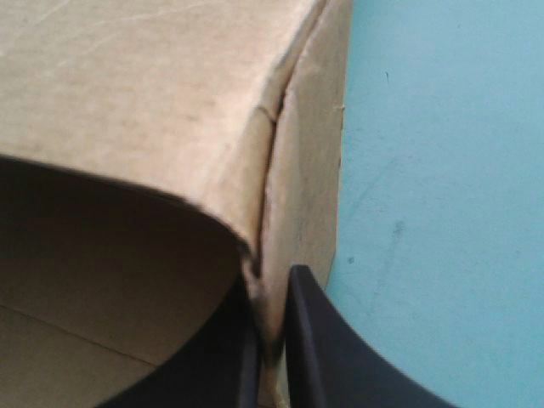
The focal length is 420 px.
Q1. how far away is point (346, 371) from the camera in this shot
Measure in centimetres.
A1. 7.0 centimetres.

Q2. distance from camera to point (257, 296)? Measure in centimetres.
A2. 8.7 centimetres.

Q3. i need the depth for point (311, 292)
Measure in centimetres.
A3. 10.0 centimetres.

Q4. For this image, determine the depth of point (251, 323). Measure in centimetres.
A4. 8.6 centimetres.

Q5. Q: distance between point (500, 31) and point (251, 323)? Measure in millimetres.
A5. 369 millimetres.

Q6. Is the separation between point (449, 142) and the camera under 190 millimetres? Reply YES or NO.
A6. NO.

